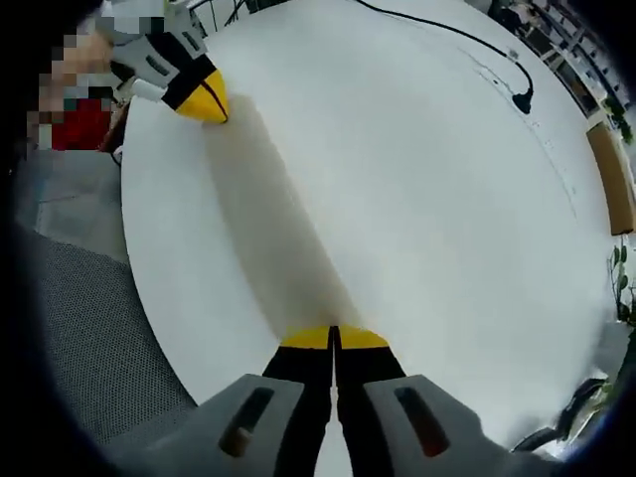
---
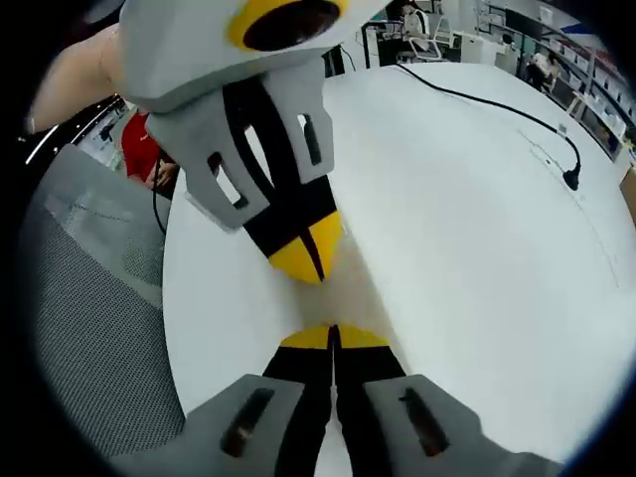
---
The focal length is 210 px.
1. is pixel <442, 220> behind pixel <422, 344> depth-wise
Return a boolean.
True
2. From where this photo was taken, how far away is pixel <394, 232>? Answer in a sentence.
The depth at pixel <394, 232> is 7.1 inches.
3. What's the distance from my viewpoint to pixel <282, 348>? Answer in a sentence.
The distance between the camera and pixel <282, 348> comes out to 3.1 inches.
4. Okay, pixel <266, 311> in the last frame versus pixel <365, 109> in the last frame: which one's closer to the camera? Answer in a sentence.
Of pixel <266, 311> in the last frame and pixel <365, 109> in the last frame, the lower depth value goes to pixel <266, 311> in the last frame.
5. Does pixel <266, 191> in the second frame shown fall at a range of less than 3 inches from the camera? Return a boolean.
False
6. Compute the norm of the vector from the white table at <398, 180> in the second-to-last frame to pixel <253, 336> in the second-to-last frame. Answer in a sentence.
As the crow flies, the white table at <398, 180> in the second-to-last frame to pixel <253, 336> in the second-to-last frame is 7.1 inches.
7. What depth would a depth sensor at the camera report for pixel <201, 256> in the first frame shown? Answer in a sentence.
Pixel <201, 256> in the first frame shown lies at roughly 6.6 inches from the camera.
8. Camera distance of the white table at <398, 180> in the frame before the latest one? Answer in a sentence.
The distance between the camera and the white table at <398, 180> in the frame before the latest one comes out to 6.6 inches.
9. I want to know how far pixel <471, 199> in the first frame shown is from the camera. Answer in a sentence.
Pixel <471, 199> in the first frame shown sits 6.3 inches from the camera.
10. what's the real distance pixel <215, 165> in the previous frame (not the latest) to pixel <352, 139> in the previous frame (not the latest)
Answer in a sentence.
Pixel <215, 165> in the previous frame (not the latest) and pixel <352, 139> in the previous frame (not the latest) sit about 5.4 inches from each other.
